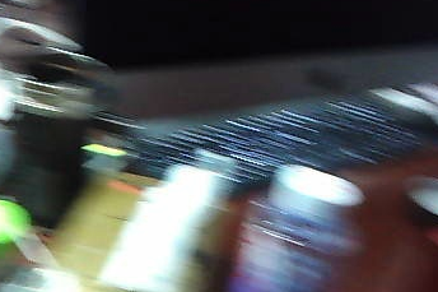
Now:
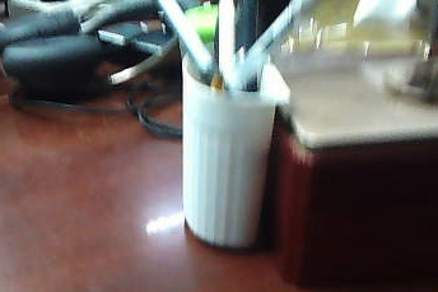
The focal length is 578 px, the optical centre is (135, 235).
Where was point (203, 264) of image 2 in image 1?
out of view
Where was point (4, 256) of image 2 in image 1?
out of view
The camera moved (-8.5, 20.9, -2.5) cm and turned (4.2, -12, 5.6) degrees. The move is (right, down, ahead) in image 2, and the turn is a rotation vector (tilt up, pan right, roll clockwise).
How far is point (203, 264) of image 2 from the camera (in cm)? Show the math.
Same point in image 1: out of view, so can't triangulate
Estimated depth ≈ 34.6 cm
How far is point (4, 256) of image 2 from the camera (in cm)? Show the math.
Same point in image 1: out of view, so can't triangulate
Estimated depth ≈ 37.1 cm
